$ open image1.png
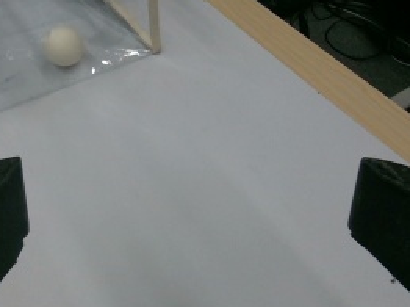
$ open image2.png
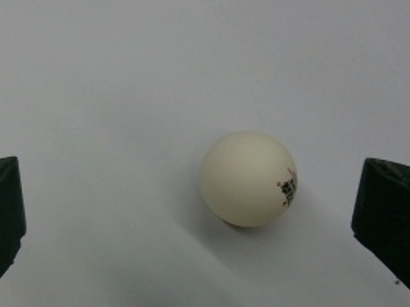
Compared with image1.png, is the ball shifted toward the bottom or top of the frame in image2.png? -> bottom
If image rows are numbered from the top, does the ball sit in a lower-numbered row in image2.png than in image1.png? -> no
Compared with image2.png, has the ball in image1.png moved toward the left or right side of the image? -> left
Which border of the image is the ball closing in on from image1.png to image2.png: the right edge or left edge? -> right edge
